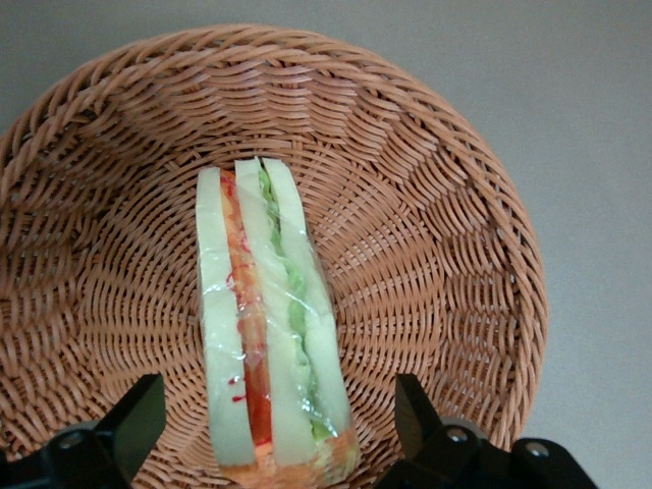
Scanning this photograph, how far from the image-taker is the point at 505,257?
192 mm

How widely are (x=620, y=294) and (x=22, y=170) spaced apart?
1.097 ft

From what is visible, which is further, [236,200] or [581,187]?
[581,187]

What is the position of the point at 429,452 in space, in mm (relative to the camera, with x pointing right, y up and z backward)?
(25, -51, -98)

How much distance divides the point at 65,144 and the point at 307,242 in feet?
0.394

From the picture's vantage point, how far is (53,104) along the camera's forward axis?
0.556 feet

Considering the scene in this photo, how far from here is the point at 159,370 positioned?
0.233m

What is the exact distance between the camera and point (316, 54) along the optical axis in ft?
0.565

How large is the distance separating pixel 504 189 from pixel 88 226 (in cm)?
21.9

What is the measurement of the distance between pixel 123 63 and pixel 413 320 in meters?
0.194

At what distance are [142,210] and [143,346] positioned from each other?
0.080 metres

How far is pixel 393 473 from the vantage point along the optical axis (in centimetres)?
8.4

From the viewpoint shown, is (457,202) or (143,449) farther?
(457,202)

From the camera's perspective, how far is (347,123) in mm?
200

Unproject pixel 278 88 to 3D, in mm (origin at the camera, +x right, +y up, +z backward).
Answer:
(-24, 77, -187)

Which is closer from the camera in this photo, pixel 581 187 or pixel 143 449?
pixel 143 449

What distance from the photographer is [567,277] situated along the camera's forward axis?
244mm

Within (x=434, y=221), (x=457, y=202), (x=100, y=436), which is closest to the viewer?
(x=100, y=436)

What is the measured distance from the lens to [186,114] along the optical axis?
196mm

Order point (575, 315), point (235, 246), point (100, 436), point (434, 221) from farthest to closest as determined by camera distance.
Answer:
point (575, 315) > point (434, 221) > point (235, 246) > point (100, 436)

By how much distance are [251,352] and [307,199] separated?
0.105 metres

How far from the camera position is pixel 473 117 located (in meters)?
0.227

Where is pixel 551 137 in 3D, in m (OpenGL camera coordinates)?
(0.130, 0.066, -0.230)
